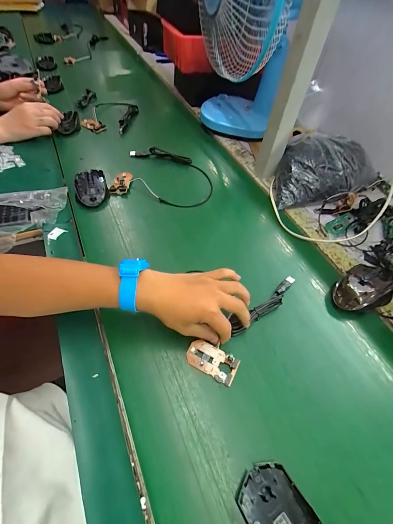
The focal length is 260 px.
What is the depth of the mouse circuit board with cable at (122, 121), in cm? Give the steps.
Edges: (82, 124), (138, 107)
Real span ≈ 16.8 cm
Span in the image = √((138 - 82)² + (124 - 107)²) = 59 px
Distance from the camera = focal length × real span / span in the image = 260 × 16.8 / 59 = 74.0 cm
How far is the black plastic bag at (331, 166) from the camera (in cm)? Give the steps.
Edges: (274, 173), (376, 173)
Real span ≈ 22.5 cm
Span in the image = 376 - 274 = 102 px
Distance from the camera = focal length × real span / span in the image = 260 × 22.5 / 102 = 57.4 cm
